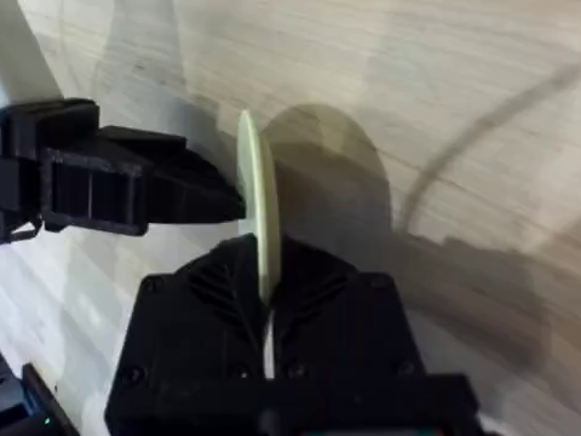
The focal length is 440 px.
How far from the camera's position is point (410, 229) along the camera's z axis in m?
0.203

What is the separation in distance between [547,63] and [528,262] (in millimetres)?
73

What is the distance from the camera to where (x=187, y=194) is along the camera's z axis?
0.227 m

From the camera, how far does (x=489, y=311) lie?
188 mm

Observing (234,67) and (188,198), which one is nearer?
(188,198)

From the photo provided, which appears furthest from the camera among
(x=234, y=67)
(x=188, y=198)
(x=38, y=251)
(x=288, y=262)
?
(x=38, y=251)

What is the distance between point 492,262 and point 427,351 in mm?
53

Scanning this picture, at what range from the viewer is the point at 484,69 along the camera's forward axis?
174 mm

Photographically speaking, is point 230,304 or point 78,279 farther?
point 78,279

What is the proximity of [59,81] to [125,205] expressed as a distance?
10.06 inches

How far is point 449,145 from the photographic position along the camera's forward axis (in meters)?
0.187

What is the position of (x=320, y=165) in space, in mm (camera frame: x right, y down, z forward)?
(15, -27, 229)

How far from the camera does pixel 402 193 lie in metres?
0.203

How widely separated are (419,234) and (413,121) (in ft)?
0.163

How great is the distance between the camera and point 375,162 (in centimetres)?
20.9

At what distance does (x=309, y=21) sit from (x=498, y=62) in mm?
92

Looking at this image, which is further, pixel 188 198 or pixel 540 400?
pixel 188 198

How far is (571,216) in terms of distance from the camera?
16.4cm

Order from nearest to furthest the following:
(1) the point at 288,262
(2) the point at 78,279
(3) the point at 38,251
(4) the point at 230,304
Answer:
1. (4) the point at 230,304
2. (1) the point at 288,262
3. (2) the point at 78,279
4. (3) the point at 38,251

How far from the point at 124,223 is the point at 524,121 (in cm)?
17.9

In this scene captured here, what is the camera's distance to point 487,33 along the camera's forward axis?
17.1 centimetres

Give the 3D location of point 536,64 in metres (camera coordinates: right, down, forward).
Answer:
(0.088, -0.055, 0.163)

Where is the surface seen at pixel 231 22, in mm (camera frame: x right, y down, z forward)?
(-34, -112, 250)
